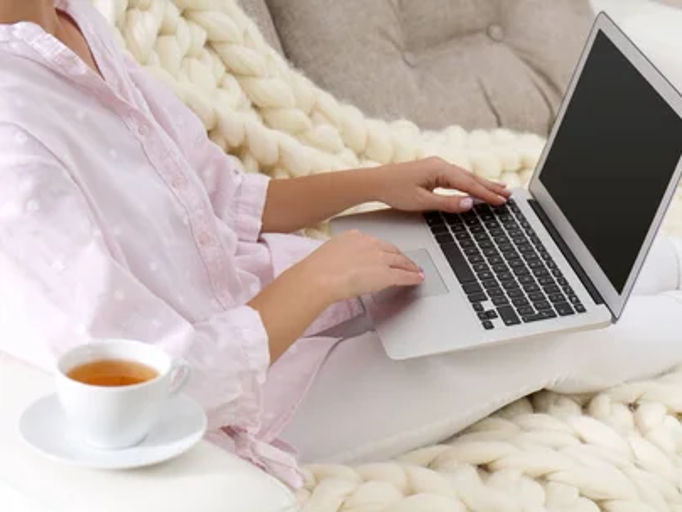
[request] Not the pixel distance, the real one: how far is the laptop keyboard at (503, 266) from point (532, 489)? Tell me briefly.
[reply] About 1.0 ft.
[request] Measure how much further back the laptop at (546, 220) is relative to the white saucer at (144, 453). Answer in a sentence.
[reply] My estimate is 2.1 ft.
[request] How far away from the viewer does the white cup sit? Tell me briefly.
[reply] About 5.1 ft.
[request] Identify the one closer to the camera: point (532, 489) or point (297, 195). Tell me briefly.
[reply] Point (532, 489), I think.
